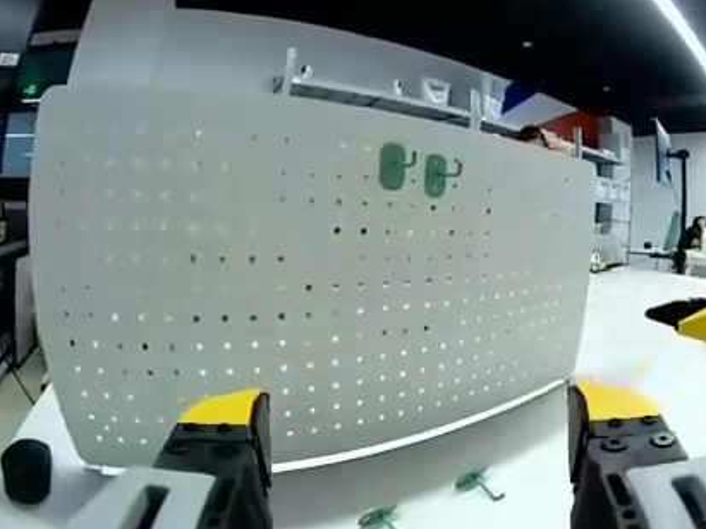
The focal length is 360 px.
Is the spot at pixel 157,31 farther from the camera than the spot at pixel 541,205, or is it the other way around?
the spot at pixel 157,31
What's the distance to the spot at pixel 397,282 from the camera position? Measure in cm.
around 36.1 cm
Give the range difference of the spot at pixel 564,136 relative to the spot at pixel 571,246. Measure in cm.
around 336.5 cm
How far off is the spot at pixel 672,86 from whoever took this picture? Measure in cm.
around 263.3 cm
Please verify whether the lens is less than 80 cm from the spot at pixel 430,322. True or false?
true
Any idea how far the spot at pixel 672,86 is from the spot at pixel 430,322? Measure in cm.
around 474.7 cm
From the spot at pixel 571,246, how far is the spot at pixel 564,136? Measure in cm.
around 438.7 cm
